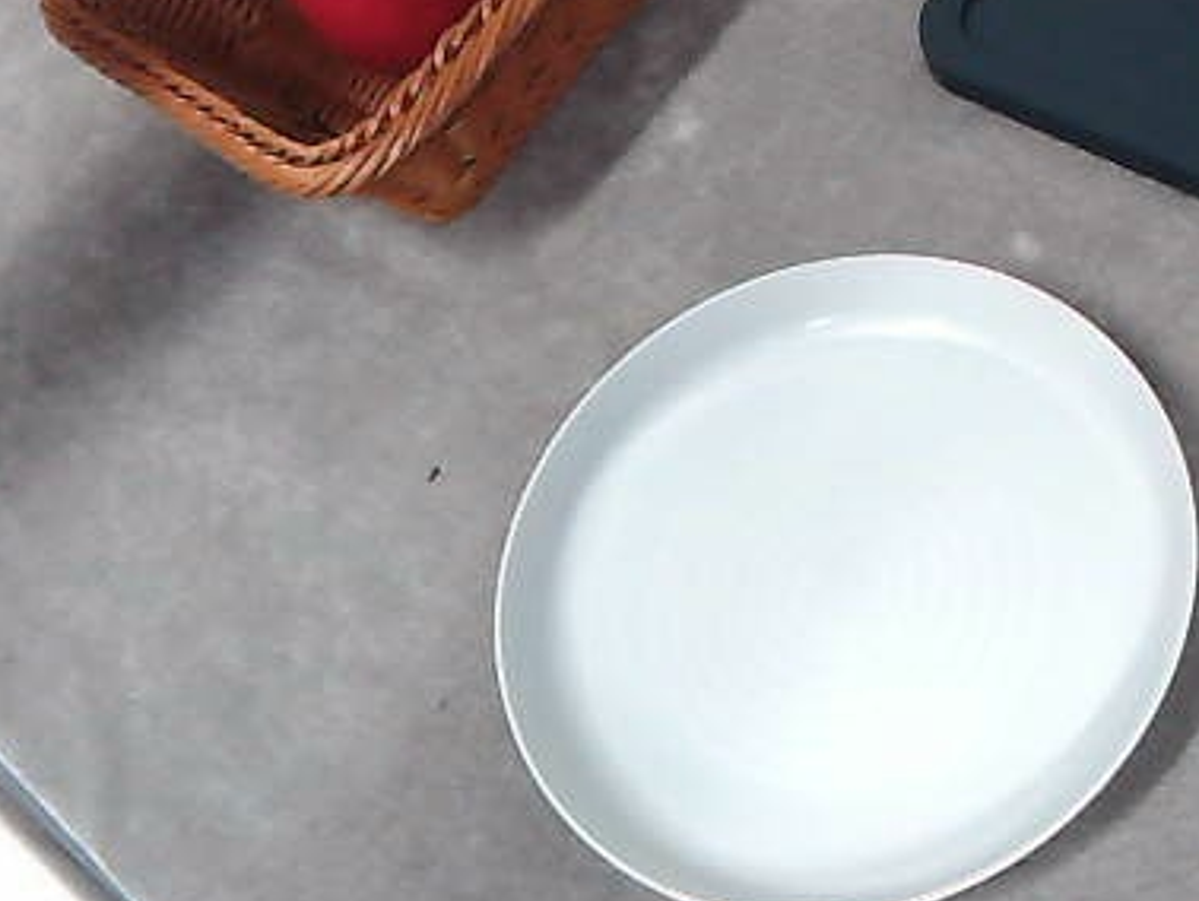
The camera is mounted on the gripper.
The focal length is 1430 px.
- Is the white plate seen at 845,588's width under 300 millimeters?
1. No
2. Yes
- 2
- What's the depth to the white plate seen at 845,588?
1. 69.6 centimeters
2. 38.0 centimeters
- 2
